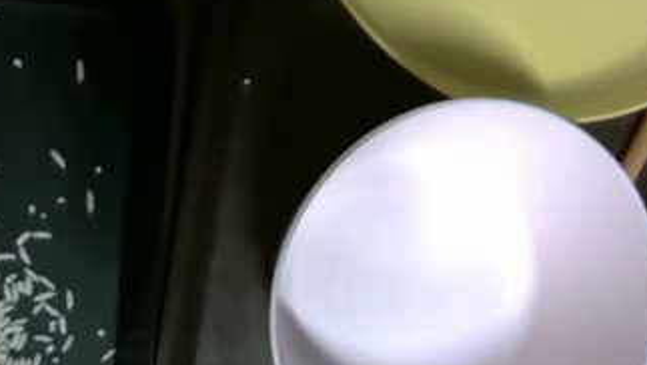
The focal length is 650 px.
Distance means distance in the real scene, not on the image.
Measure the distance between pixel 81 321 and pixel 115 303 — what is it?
13 millimetres

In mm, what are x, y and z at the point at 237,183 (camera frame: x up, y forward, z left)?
(0, 218, 29)

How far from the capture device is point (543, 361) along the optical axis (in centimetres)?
23.4

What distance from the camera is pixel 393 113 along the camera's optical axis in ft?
0.78

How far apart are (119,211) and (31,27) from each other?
0.212ft

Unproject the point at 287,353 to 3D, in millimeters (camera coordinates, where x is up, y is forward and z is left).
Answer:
(-52, 195, 11)

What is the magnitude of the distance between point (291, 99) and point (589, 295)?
11.7 centimetres

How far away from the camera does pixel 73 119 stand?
0.659 ft

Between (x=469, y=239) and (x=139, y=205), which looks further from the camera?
(x=469, y=239)

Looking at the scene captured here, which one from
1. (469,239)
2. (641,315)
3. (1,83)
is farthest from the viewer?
(469,239)

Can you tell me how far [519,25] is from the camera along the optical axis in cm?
25.0

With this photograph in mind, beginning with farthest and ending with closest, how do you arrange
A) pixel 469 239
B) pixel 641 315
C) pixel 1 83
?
pixel 469 239 → pixel 641 315 → pixel 1 83

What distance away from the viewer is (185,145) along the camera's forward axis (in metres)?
0.21

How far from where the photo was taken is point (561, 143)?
0.690 feet

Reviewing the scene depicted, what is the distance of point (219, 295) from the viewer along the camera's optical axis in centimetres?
21.7

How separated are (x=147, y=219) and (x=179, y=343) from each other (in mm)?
44

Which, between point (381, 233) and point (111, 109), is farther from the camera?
point (381, 233)

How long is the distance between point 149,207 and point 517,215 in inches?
4.95

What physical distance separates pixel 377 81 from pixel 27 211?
0.413 feet

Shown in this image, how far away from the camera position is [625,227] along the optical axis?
216 mm

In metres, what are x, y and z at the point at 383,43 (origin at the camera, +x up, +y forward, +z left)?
(0.044, 0.220, -0.018)

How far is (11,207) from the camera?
194mm

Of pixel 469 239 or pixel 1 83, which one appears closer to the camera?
pixel 1 83
